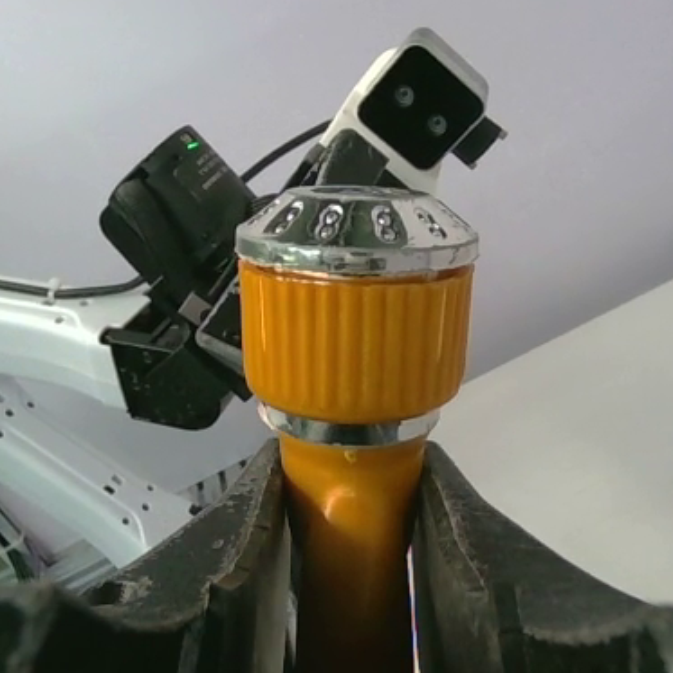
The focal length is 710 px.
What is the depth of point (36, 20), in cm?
63.7
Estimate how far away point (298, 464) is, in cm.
11.5
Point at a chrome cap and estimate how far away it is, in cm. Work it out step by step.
Position in the image: (331, 230)
Edge pixels: (239, 230), (471, 230)
Span in pixels = 471 - 239 = 232 px
Physical span ~ 3.6 cm
Depth = focal length * physical span / span in pixels = 710 * 3.6 / 232 = 11.0 cm
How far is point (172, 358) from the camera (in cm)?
37.1
